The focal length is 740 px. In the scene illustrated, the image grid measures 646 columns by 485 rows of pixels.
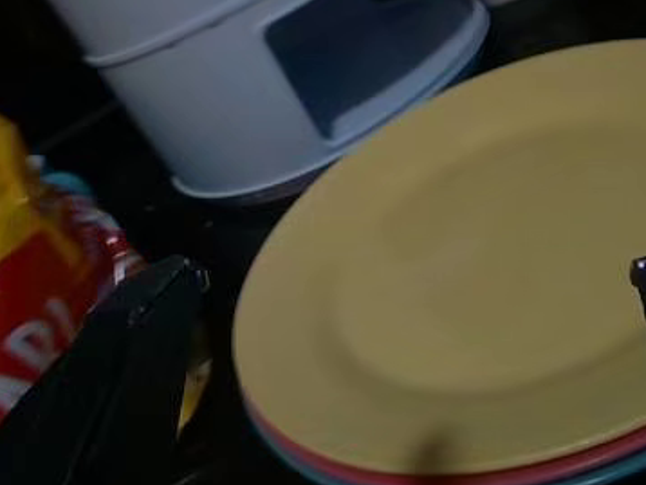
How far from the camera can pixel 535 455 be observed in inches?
7.18

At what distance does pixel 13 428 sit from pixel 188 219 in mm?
400

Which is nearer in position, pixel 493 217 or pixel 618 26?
pixel 493 217

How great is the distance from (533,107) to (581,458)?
0.20 m

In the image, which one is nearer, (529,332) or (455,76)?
(529,332)

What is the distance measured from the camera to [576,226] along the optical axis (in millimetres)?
266

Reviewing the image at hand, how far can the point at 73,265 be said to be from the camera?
0.28m

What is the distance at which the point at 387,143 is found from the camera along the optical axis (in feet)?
1.18

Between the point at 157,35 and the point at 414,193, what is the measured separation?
0.16 metres

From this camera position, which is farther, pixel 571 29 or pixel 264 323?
pixel 571 29

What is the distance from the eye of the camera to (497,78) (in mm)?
350

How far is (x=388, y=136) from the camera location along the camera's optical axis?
14.28 inches

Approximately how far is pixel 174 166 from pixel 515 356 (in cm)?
29.0

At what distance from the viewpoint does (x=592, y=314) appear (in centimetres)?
22.8

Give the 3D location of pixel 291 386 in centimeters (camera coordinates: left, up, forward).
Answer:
(1.0, -4.9, 25.6)

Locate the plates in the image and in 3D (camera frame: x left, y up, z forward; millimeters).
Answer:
(538, 220), at (-84, 9, 279)

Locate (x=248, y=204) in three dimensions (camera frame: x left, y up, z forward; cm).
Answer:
(4.4, 2.4, 44.2)

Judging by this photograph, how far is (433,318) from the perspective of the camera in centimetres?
26.7
